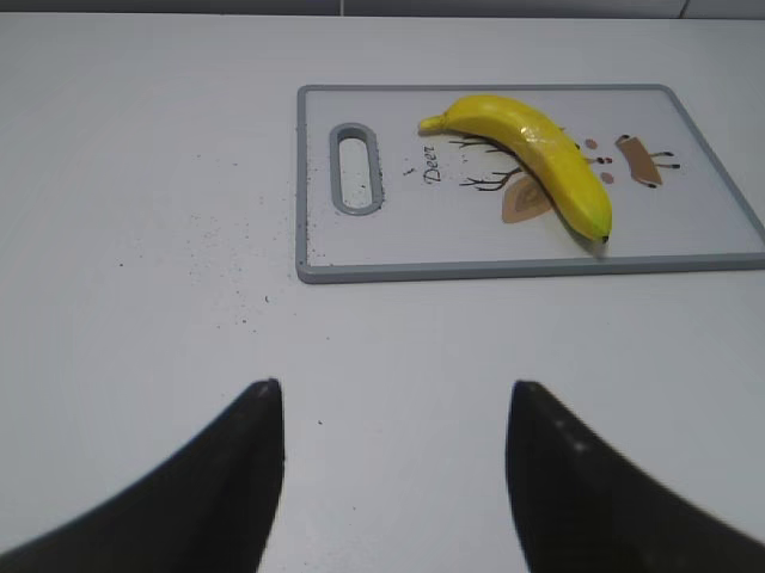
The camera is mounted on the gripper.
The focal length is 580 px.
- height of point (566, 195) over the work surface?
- About 1.1 inches.
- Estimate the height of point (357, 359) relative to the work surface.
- About 0.0 inches.
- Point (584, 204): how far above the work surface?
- About 1.3 inches.
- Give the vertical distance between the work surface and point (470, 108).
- About 1.2 inches.
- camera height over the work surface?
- About 13.0 inches.
